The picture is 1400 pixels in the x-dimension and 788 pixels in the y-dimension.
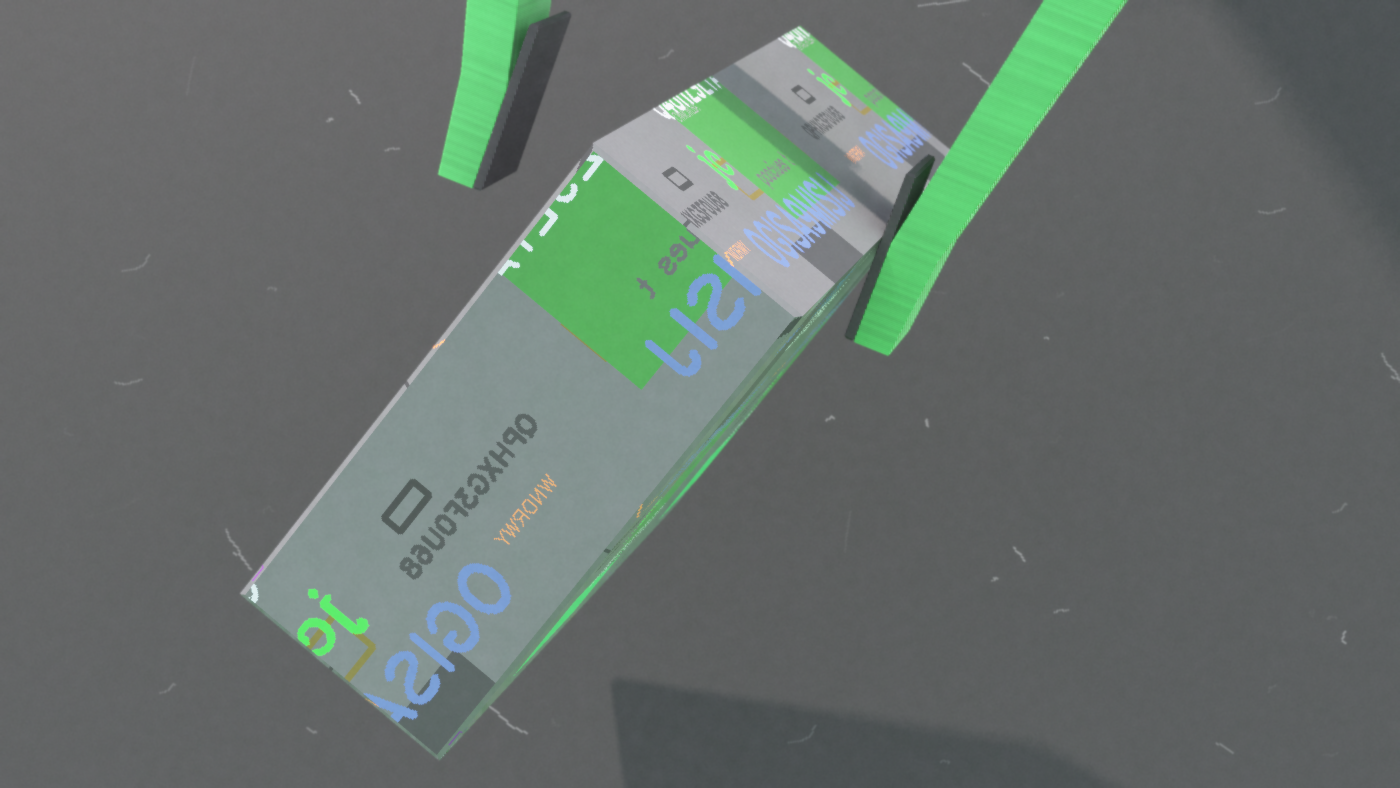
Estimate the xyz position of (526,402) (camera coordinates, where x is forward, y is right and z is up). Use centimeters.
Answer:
(54.1, -2.5, -0.1)

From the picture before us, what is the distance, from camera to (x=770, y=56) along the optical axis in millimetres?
658

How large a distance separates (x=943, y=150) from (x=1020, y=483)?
8.9cm

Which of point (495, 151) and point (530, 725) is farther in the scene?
point (530, 725)

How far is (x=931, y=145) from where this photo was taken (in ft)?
2.254

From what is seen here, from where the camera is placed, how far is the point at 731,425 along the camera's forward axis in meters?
0.640

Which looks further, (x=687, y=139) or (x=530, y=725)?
(x=530, y=725)

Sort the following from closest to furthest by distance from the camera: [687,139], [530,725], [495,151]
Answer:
[687,139]
[495,151]
[530,725]

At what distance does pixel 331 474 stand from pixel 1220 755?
0.611 feet

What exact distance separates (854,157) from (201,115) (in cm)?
19.0

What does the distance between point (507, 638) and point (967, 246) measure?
24.1cm

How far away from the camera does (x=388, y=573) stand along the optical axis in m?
0.551

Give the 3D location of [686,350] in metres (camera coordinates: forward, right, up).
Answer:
(0.535, -0.002, 0.006)

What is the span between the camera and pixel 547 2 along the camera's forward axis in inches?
24.68

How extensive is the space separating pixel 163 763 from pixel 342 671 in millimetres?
187

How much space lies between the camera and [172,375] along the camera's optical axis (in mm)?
756

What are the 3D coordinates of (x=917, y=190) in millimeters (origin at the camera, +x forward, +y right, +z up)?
(611, 36, 33)

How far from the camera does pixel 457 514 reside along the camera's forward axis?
54.7cm

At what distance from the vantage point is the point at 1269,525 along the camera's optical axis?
0.748 metres

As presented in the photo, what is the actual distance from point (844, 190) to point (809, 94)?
0.152 feet

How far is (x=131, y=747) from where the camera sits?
733 mm

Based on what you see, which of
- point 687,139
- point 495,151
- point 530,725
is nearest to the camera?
point 687,139
